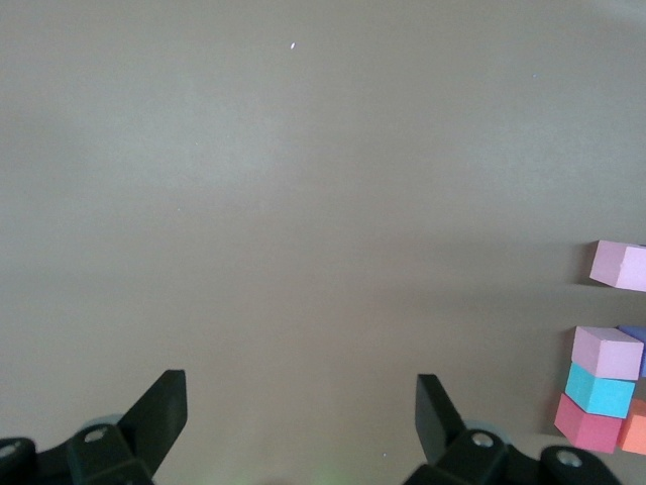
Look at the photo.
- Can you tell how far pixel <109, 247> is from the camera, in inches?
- Somewhere near 25.1 in.
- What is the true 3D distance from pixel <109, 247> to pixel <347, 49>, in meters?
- My estimate is 0.490 m.
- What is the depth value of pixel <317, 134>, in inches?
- Approximately 23.7 in.
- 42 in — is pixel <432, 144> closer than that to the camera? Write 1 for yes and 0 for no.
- 1
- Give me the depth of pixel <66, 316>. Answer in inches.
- Roughly 25.9 in from the viewpoint.
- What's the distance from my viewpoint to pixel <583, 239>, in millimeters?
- Looks like 614 mm.
